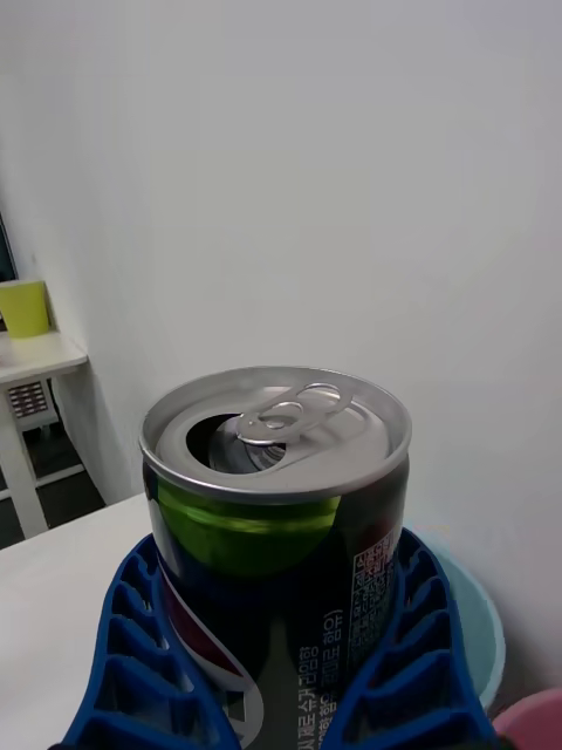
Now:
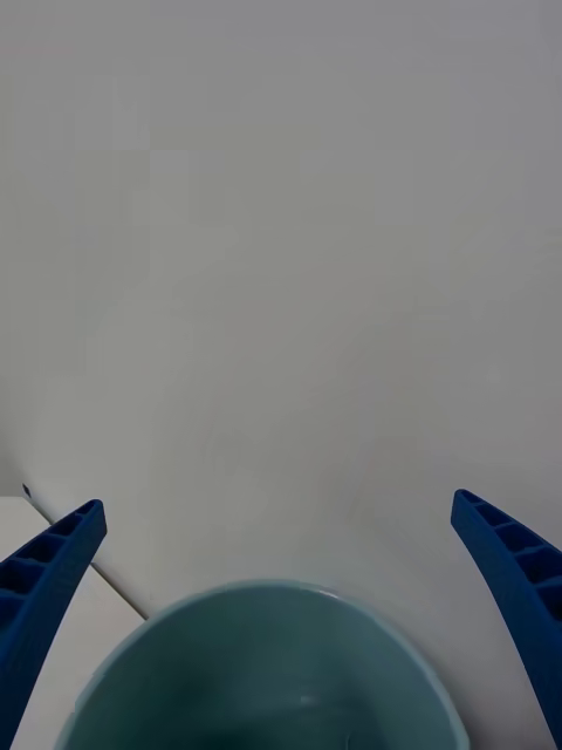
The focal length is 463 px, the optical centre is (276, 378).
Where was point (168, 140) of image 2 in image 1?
[291, 212]
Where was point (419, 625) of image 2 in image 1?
[483, 564]
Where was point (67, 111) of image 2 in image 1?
[222, 194]
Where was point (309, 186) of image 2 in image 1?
[386, 242]
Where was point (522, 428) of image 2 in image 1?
[536, 402]
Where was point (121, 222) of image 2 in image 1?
[260, 268]
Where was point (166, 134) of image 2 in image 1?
[291, 208]
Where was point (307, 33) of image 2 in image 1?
[379, 145]
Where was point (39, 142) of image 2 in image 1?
[202, 214]
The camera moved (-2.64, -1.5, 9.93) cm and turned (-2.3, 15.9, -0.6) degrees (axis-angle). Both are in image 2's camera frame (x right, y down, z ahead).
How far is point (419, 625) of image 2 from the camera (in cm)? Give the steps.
Match in image 1: (483, 564)
Lens distortion: small
With the camera's turn undone = (483, 564) rotated by (2.3, -15.9, 0.6) degrees = (339, 531)
Disparity in y = 531 - 625 = -94 px
Pixels from centre = 531 - 378 = 153 px
Depth = (focal length * move down - pixels from centre * move ahead) / disparity = (463 * (-1.5) - 153 * 9.93) / (-94) = (-694.5 - 1519.29) / (-94) = -2213.79 / (-94) = 23.6 cm
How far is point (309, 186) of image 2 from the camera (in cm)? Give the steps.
Match in image 1: (386, 242)
Lens distortion: small
With the camera's turn undone = (386, 242) rotated by (2.3, -15.9, 0.6) degrees = (258, 226)
Disparity in x = 258 - 309 = -51 px
Pixels from centre = 258 - 276 = -18 px
Depth = (focal length * move right - pixels from centre * move ahead) / disparity = (463 * (-2.64) - (-18) * 9.93) / (-51) = (-1222.32 - (-178.74)) / (-51) = -1043.58 / (-51) = 20.5 cm
